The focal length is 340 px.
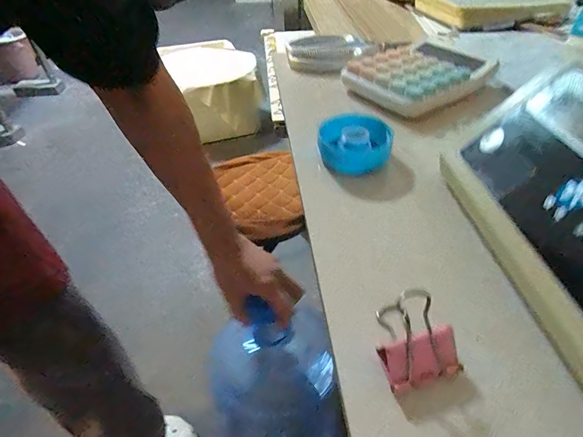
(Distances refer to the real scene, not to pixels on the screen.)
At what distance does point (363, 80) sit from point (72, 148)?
244.3cm

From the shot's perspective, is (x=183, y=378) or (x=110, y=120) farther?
(x=110, y=120)

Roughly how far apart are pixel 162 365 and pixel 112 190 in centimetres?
152.7

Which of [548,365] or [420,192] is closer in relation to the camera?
[548,365]

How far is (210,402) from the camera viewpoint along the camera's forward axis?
3.544ft

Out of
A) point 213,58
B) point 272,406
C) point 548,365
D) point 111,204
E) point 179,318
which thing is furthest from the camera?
point 111,204

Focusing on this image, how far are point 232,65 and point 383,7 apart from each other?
1.458m

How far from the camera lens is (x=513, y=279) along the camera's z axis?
0.167 metres

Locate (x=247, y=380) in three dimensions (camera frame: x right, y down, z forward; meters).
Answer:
(-0.135, 0.508, 1.097)

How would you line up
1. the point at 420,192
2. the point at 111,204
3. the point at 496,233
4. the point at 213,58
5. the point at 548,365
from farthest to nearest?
the point at 111,204 > the point at 213,58 > the point at 420,192 > the point at 496,233 > the point at 548,365

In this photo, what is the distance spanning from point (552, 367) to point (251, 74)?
1774 millimetres

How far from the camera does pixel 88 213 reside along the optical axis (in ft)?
7.224

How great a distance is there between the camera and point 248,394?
108.3 cm

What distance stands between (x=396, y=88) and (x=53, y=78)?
273.4 centimetres

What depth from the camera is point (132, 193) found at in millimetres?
2340

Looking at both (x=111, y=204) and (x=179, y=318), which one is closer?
(x=179, y=318)

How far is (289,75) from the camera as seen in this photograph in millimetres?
410

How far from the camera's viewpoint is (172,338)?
1173mm

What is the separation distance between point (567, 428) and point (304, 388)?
1029 millimetres

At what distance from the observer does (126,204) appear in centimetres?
229.4

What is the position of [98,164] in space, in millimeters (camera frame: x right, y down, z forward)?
(-1233, -345, 2343)

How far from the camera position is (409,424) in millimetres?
139

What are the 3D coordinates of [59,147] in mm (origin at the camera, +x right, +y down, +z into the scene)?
(-1427, -441, 2276)
